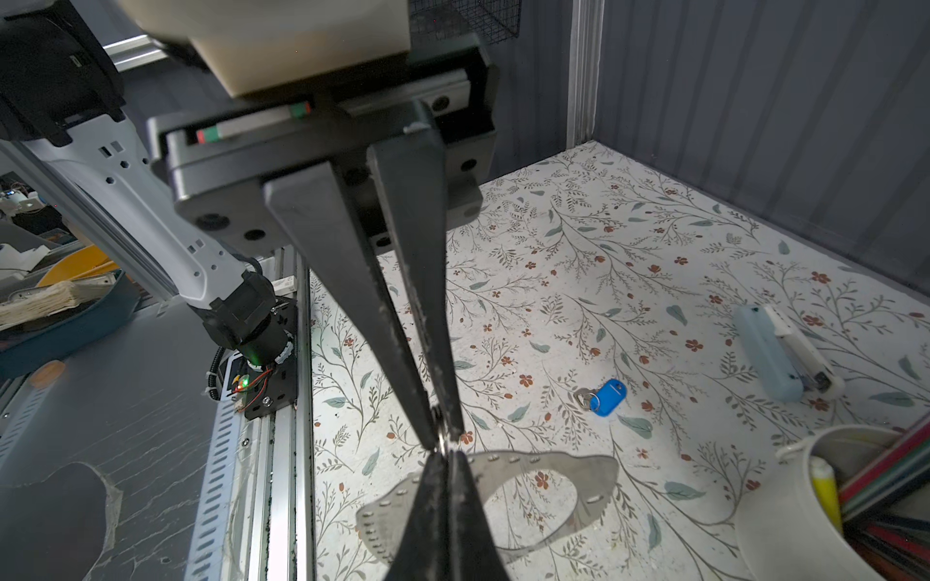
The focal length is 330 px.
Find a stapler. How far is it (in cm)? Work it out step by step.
Position in the image: (771, 352)
Endpoints: (758, 375), (805, 336)
Size in the image = √((805 − 758)² + (375 − 336)²) = 61 px
Real size ≈ 6.0 cm
Depth = focal length × real size / size in the image = 330 × 6.0 / 61 = 32.5 cm
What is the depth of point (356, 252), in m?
0.085
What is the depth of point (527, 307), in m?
0.478
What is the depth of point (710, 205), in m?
0.542
